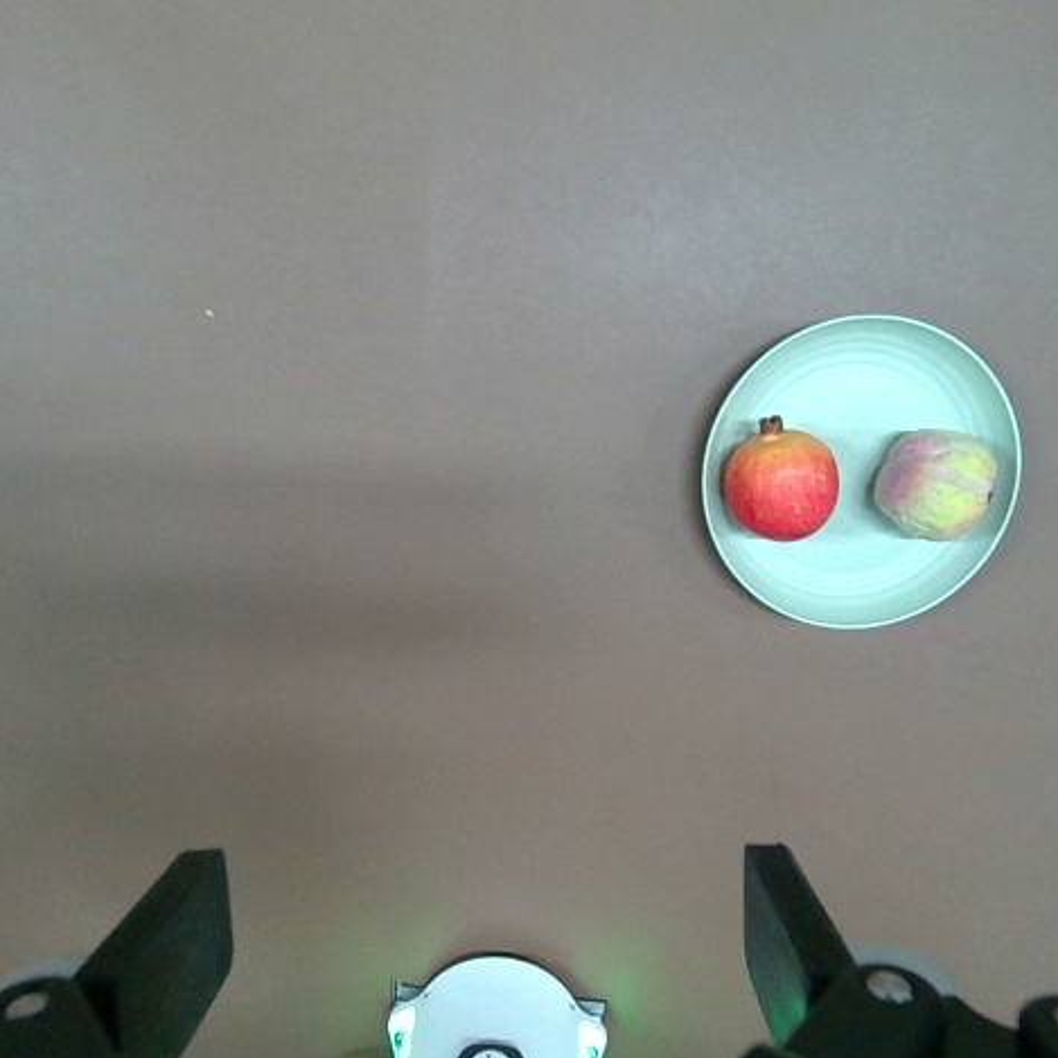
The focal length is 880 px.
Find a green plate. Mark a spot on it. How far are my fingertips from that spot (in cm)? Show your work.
Where the fingertips would meet: at (487, 862), depth ≈ 16.4 cm
Green plate: at (858, 382), depth ≈ 61.9 cm
Ahead = object depth - fingertip depth = 61.9 - 16.4 = 45.5 cm
Right of the fingertips ≈ 23.4 cm
Down from the fingertips ≈ -17.5 cm
Total distance = sqrt(ahead^2 + right^2 + down^2) = sqrt(45.5^2 + 23.4^2 + (-17.5)^2) = 54.1 cm
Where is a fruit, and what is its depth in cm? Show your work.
Position in the image: (781, 474)
Edges: (731, 456), (832, 510)
Size in pixels = sqrt((832 - 731)^2 + (510 - 456)^2) = 115 px
True size ≈ 7.6 cm
Depth = focal length * true size / size in pixels = 880 * 7.6 / 115 = 58.2 cm
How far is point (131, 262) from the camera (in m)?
0.62
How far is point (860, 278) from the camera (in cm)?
60.5
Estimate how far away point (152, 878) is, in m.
0.74
